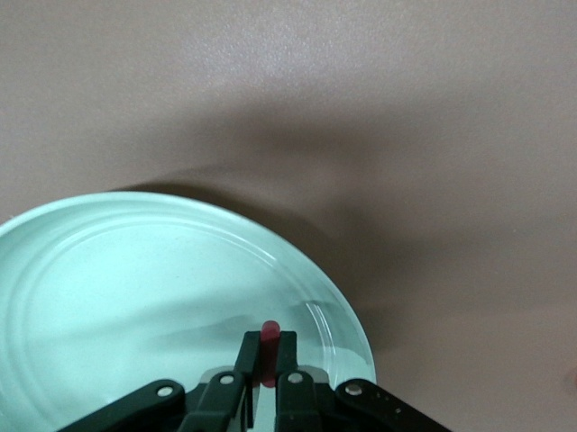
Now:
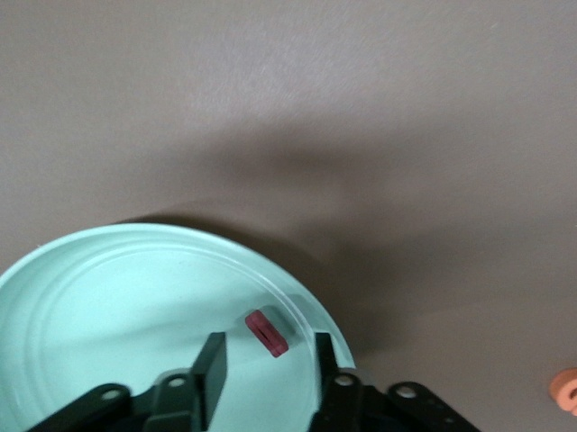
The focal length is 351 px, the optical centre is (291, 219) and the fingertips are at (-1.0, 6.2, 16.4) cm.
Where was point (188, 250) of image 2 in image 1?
[186, 224]
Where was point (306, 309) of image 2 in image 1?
[318, 292]
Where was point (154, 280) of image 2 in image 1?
[148, 258]
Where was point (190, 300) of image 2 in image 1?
[189, 281]
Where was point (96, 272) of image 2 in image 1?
[83, 248]
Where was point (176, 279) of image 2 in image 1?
[173, 257]
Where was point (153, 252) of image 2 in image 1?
[146, 225]
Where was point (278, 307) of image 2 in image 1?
[288, 289]
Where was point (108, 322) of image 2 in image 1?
[99, 306]
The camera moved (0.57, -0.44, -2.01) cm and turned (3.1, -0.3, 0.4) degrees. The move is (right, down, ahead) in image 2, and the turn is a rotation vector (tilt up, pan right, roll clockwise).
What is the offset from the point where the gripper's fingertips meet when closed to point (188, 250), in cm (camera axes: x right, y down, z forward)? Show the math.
Match in image 1: (186, 224)
Lens distortion: small
Without the rotation = (186, 224) rotated by (-3.1, 0.3, -0.4) degrees = (188, 244)
Shift in y = 244 - 250 = -6 px, too small to triangulate
Depth: about 16.8 cm
Right of the camera = (x - centre x) * depth / focal length = (188 - 291) * 16.8 / 351 = -4.9 cm
Down from the camera = (y - centre y) * depth / focal length = (250 - 219) * 16.8 / 351 = 1.5 cm
From the fingertips = (right, down, depth) - fingertips = (-4.9, 1.5, 16.8) - (-1.0, 6.2, 16.4) = (-3.9, -4.7, 0.4) cm
Would closing now pinch that exact spot? no
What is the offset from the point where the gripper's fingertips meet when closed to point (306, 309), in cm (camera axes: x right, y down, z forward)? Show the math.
Match in image 1: (318, 292)
Lens distortion: small
Without the rotation = (318, 292) rotated by (-3.1, 0.3, -0.4) degrees = (321, 312)
Shift in x = 321 - 306 = 15 px
Pixels from centre = 321 - 291 = 30 px
Depth = (focal length * move right - pixels from centre * move ahead) / shift = (351 * 0.57 - 30 * (-2.01)) / 15 = (200.07 - (-60.3)) / 15 = 260.37 / 15 = 17.4 cm
Right of the camera = (x - centre x) * depth / focal length = (306 - 291) * 17.4 / 351 = 0.7 cm
Down from the camera = (y - centre y) * depth / focal length = (309 - 219) * 17.4 / 351 = 4.5 cm
From the fingertips = (right, down, depth) - fingertips = (0.7, 4.5, 17.4) - (-1.0, 6.2, 16.4) = (1.7, -1.7, 1.0) cm
Would closing now pinch that exact spot? maybe
